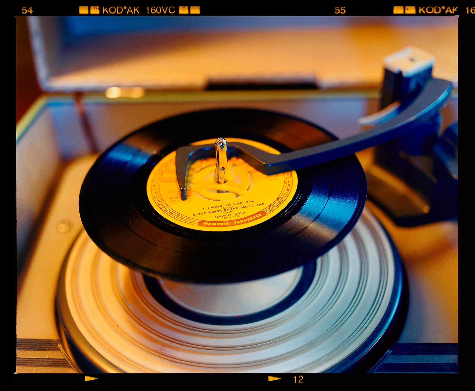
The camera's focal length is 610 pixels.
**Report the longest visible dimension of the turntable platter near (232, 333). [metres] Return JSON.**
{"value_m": 0.201}

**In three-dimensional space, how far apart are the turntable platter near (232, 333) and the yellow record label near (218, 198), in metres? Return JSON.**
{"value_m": 0.080}

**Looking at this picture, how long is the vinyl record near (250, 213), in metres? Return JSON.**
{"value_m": 0.166}

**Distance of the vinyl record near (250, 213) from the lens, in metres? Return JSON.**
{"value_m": 0.352}

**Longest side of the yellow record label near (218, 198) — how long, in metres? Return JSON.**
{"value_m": 0.089}

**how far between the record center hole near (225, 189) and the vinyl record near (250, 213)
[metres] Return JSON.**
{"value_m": 0.028}

